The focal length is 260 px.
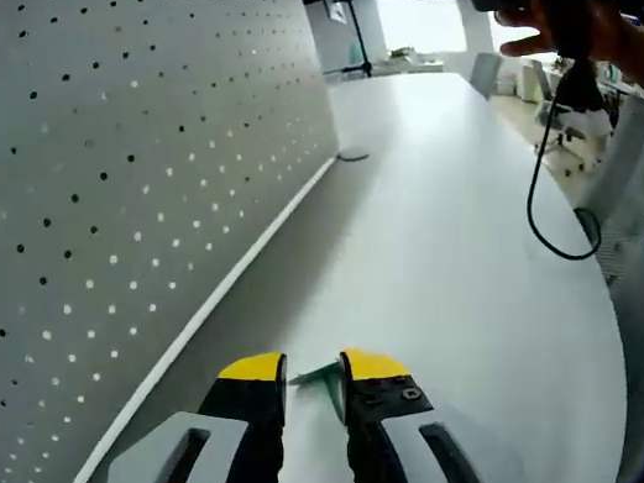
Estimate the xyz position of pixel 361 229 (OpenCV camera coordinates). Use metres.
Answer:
(0.042, -0.013, 0.275)

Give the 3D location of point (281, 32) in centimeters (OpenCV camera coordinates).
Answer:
(-5.0, -27.2, 26.0)

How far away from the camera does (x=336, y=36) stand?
352.9cm

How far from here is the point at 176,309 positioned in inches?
7.57

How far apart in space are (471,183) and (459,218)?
0.270 feet

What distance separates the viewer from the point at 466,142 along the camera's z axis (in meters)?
0.396

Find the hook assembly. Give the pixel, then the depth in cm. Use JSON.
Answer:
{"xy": [319, 377], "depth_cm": 15.2}

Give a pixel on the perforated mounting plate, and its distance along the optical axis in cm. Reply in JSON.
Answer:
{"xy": [119, 187], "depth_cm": 13.7}

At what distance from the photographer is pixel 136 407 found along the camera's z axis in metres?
0.145

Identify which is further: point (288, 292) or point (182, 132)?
point (288, 292)

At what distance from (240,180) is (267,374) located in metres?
0.205

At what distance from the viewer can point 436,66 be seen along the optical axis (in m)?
2.386

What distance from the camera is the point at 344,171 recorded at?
1.305 feet

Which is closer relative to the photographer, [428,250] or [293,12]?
[428,250]

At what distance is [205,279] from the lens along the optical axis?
221 mm

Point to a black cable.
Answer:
[530,194]

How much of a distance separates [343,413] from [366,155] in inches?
15.34

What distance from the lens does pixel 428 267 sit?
8.38 inches

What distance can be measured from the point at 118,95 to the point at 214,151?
105 mm

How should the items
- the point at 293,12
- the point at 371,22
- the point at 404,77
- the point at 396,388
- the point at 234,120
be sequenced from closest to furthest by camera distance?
the point at 396,388 < the point at 234,120 < the point at 293,12 < the point at 404,77 < the point at 371,22
